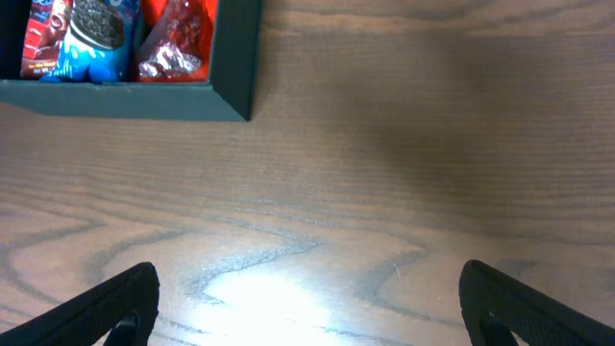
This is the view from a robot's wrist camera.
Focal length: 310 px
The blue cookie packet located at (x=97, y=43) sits 22.7 cm from the gripper's fingertips.
